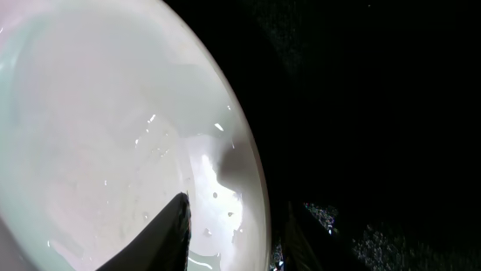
How far left/right must the TCP travel to sit in line with the white plate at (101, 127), in cm? Answer in a sentence. -> To line the gripper up with the white plate, it needs to move 5.6 cm left.
Would the white plate remain out ahead of the end effector after it moves 6 cm forward? -> No.
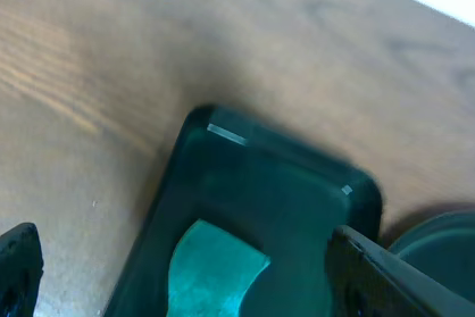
How far left/right must the TCP travel to sit in line with the green sponge, in cm? Answer in a sentence. -> To line the gripper up with the green sponge, it needs to move 2.5 cm right.
Would the green sponge remain out ahead of the end effector after it moves 9 cm forward? -> Yes.
